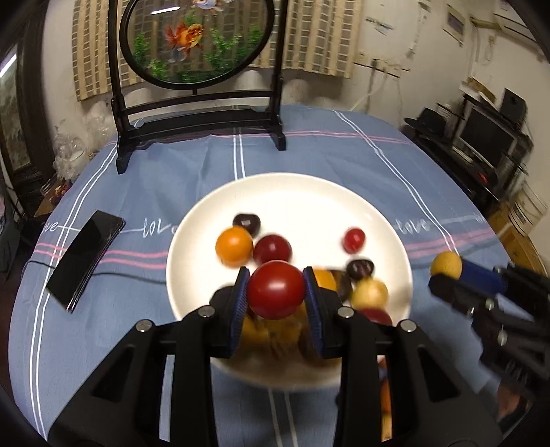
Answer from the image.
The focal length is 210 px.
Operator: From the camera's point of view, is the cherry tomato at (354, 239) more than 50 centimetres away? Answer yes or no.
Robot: No.
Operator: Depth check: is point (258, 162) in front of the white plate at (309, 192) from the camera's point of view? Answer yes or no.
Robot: No.
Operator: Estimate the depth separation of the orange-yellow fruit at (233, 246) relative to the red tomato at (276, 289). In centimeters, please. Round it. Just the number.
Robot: 10
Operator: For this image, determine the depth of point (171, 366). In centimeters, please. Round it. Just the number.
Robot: 12
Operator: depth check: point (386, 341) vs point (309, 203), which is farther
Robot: point (309, 203)
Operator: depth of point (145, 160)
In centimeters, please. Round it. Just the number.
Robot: 35
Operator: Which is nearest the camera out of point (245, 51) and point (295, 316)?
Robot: point (295, 316)
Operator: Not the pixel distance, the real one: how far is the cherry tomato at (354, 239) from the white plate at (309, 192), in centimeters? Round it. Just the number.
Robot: 10
